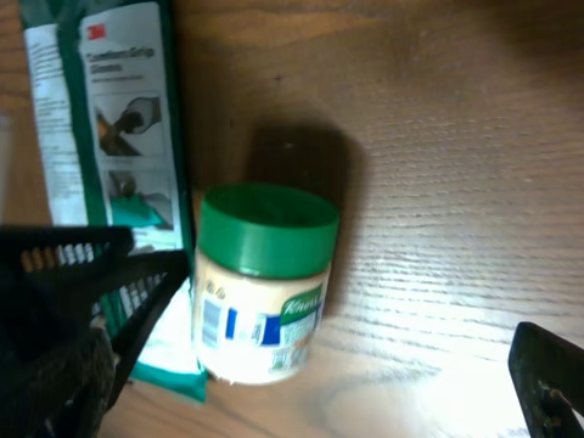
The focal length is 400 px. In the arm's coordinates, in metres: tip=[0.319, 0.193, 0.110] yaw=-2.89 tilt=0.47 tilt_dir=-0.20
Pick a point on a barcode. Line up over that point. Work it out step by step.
Barcode: pixel (212, 310)
Going straight down, the gripper lands at: (404, 238)
Gap right in the picture ≈ -0.069 m
Gap up in the picture ≈ -0.025 m
Picture right, in the arm's axes = (cos(yaw), sin(yaw)) = (cos(-2.89), sin(-2.89)) = (-0.969, -0.249)
Picture up, in the arm's axes = (-sin(yaw), cos(yaw)) = (0.249, -0.969)
Move = gap right * picture right + gap up * picture up = -0.069 * (-0.969, -0.249) + (-0.025) * (0.249, -0.969) = (0.061, 0.041) m
Target = tip + move = (0.319, 0.193) + (0.061, 0.041) = (0.380, 0.234) m
Distance to move = sqrt(0.061^2 + 0.041^2) = 0.073 m
Lined up to begin with (within 0.02 m)? 0.073 >= 0.02, so no
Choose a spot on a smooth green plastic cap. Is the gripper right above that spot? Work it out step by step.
Smooth green plastic cap: pixel (268, 224)
Going straight down, the gripper lands at: (404, 238)
Gap right in the picture ≈ -0.044 m
Gap up in the picture ≈ 0.017 m
Picture right, in the arm's axes = (cos(yaw), sin(yaw)) = (cos(-2.89), sin(-2.89)) = (-0.969, -0.249)
Picture up, in the arm's axes = (-sin(yaw), cos(yaw)) = (0.249, -0.969)
Move = gap right * picture right + gap up * picture up = -0.044 * (-0.969, -0.249) + 0.017 * (0.249, -0.969) = (0.047, -0.006) m
Target = tip + move = (0.319, 0.193) + (0.047, -0.006) = (0.366, 0.187) m
Distance to move = sqrt(0.047^2 + (-0.006)^2) = 0.047 m
Lined up (within 0.02 m)? 0.047 >= 0.02, so no
